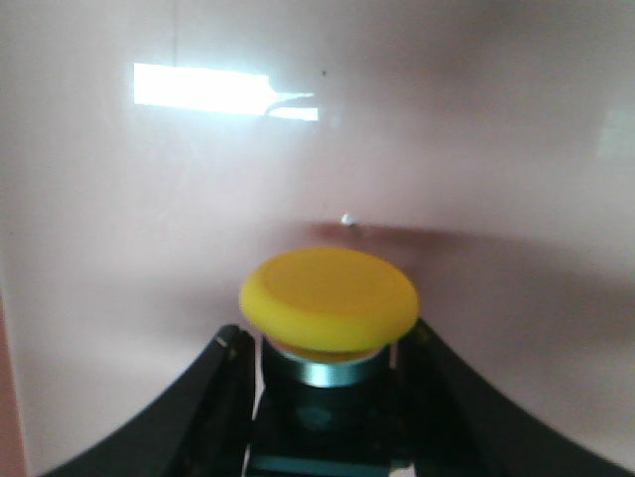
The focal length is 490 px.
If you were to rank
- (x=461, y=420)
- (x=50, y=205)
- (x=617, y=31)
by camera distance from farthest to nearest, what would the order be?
1. (x=50, y=205)
2. (x=617, y=31)
3. (x=461, y=420)

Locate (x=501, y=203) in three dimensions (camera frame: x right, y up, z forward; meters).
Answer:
(0.052, 0.007, 0.138)

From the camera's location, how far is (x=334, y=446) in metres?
0.103

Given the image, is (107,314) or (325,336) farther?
(107,314)

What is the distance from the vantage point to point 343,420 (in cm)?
10.3

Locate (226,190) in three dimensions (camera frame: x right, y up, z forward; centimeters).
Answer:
(-2.5, 1.0, 14.0)

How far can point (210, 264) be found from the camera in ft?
0.484

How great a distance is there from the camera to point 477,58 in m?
0.126

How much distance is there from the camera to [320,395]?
0.328ft

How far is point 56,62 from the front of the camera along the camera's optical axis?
132mm

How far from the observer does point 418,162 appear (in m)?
0.135

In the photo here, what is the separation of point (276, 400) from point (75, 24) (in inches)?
4.23

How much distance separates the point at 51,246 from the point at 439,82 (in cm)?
12.2

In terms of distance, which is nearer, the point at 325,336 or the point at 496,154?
the point at 325,336

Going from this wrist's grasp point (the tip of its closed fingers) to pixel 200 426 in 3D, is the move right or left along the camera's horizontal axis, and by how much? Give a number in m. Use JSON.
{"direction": "left", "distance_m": 0.020}

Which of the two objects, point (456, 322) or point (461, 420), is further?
point (456, 322)

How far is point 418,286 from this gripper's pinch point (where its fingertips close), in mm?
44

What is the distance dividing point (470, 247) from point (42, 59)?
12.9 centimetres

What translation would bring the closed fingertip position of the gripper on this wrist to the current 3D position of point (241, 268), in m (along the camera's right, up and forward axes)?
(-0.025, 0.019, 0.031)

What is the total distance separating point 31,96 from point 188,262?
0.062 metres

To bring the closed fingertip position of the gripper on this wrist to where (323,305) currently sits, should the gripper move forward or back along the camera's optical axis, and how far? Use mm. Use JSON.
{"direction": "back", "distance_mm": 19}

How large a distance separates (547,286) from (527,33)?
71mm

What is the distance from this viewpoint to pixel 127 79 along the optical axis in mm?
132

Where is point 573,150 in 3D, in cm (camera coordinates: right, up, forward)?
(7.0, 2.0, 13.2)

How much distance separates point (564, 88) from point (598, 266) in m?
0.052

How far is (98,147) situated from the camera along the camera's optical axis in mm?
138

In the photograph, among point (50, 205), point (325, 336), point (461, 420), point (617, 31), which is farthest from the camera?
point (50, 205)
